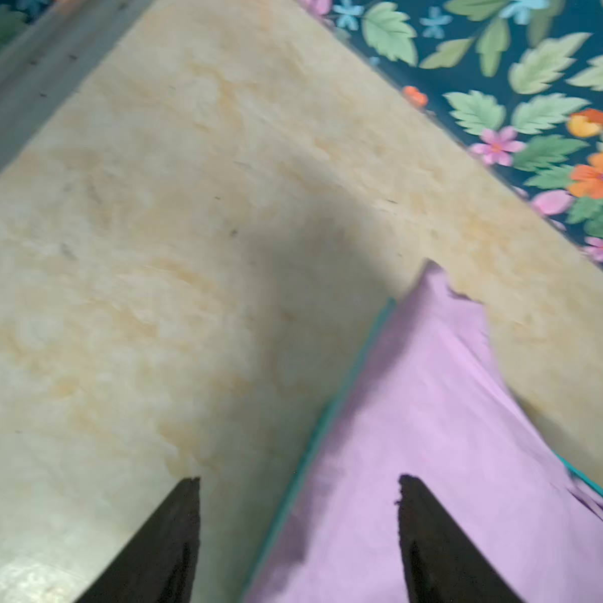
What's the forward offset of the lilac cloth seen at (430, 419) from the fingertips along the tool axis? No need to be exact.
roughly 78 millimetres
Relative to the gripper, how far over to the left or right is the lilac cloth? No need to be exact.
right 67 millimetres
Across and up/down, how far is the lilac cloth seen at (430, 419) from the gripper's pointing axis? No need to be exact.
right 67 millimetres, down 52 millimetres
